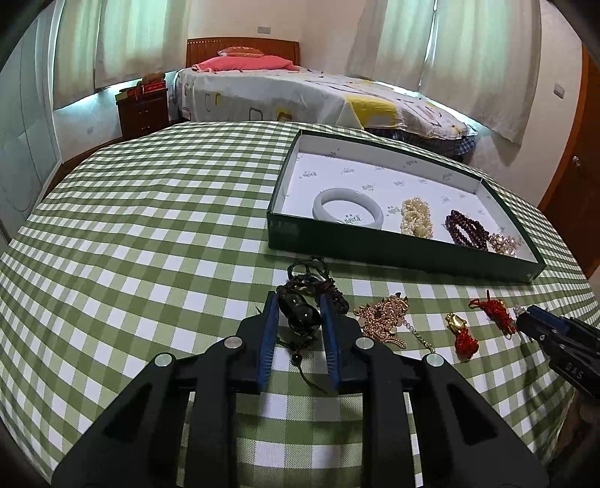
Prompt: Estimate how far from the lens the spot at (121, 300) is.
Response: Maybe 12.7 cm.

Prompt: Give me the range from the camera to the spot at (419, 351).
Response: Roughly 12.9 cm.

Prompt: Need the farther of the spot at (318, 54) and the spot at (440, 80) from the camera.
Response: The spot at (318, 54) sits farther back.

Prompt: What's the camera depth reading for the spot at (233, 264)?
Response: 16.7 cm from the camera.

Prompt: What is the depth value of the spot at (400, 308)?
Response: It's 15.1 cm away.

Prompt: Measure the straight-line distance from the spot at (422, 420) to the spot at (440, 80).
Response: Straight line: 197.8 cm.

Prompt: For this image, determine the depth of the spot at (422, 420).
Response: I'd say 4.6 cm.

